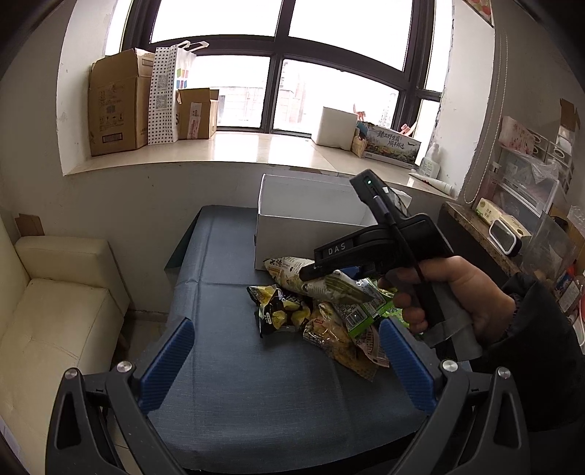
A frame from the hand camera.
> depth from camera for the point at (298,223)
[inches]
14.6 inches or so.
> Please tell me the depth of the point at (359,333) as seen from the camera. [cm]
The point at (359,333) sits about 28.1 centimeters away.
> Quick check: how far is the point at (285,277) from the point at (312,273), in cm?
Estimated: 7.7 centimeters.
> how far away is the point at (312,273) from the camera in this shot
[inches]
Estimated at 10.7 inches.
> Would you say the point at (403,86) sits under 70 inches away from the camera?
yes
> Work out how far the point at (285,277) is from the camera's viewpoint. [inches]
Roughly 13.4 inches from the viewpoint.
